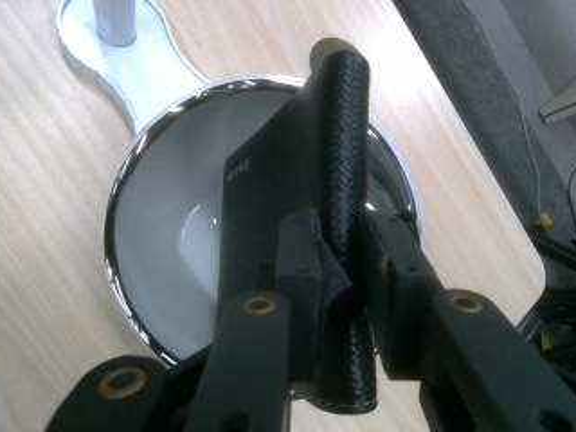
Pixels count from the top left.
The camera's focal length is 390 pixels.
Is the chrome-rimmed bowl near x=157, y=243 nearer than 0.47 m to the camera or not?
Yes
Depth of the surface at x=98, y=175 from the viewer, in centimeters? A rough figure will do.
22 cm
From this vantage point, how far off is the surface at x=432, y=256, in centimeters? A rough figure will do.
29 cm
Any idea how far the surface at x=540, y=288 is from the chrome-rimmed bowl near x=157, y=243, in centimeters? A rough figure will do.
31 cm
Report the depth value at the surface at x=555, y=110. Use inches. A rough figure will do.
52 in
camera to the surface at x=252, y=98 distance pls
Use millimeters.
147 mm
